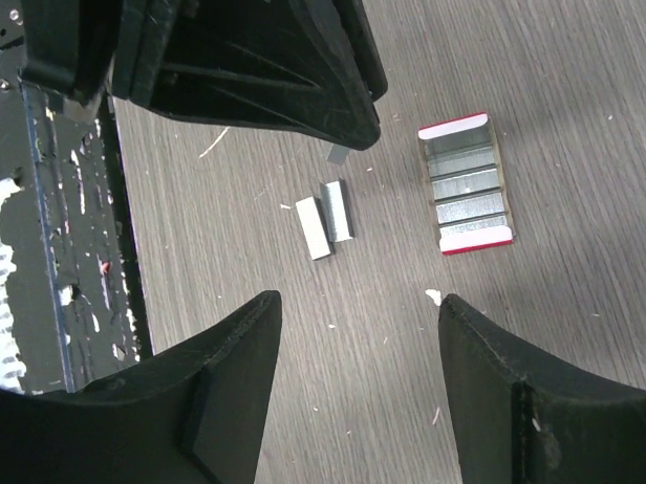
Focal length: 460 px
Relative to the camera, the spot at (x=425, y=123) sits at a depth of 10.1 in.
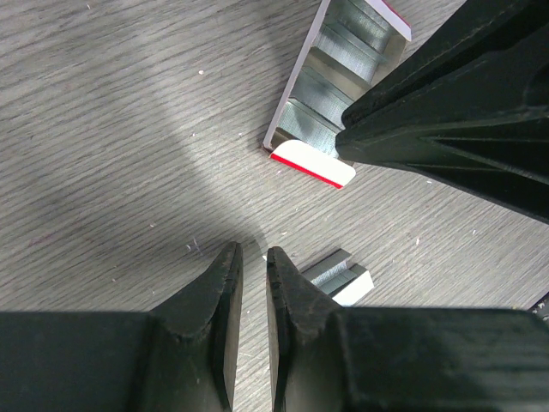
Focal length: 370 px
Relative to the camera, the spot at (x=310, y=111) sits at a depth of 5.8 in.
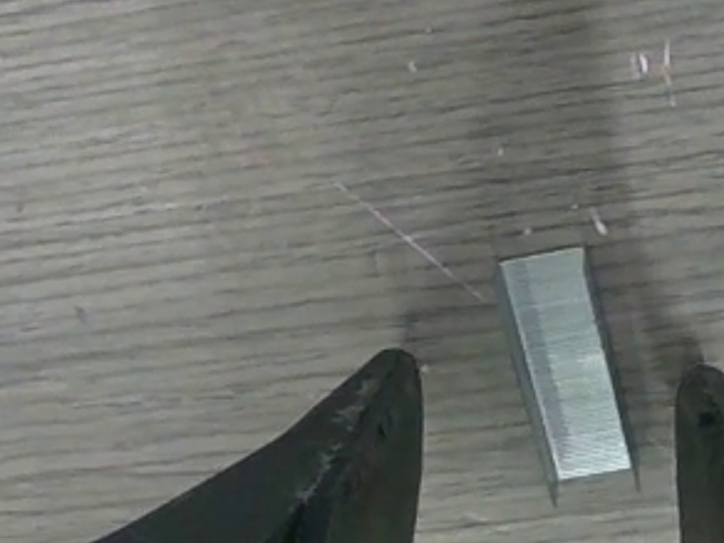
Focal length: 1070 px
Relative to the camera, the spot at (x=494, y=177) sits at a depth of 5.5 in.
